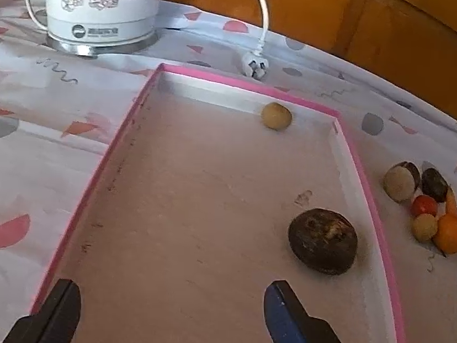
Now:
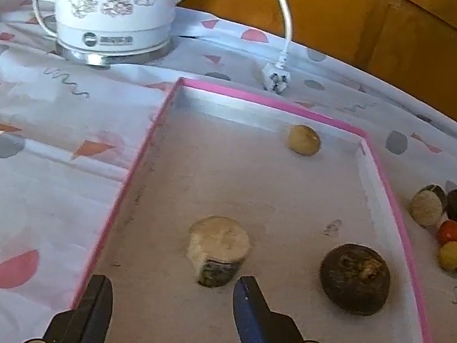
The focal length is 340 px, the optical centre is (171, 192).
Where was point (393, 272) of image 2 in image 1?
[361, 235]
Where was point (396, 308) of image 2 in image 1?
[364, 269]
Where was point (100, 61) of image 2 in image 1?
[88, 51]
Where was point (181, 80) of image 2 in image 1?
[161, 66]
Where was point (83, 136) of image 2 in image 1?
[72, 118]
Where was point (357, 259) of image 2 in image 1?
[324, 221]
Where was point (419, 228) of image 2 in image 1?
[393, 203]
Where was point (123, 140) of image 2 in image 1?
[109, 121]
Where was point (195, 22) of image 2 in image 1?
[178, 15]
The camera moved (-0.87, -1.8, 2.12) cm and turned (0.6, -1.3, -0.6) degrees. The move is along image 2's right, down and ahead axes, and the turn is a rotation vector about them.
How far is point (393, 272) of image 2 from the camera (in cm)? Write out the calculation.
Match in image 1: (361, 235)
Lens distortion: too large to triangulate
Depth by eye: about 19.1 cm
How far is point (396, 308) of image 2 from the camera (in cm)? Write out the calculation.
Match in image 1: (364, 269)
Lens distortion: too large to triangulate
Depth by eye: about 17.5 cm
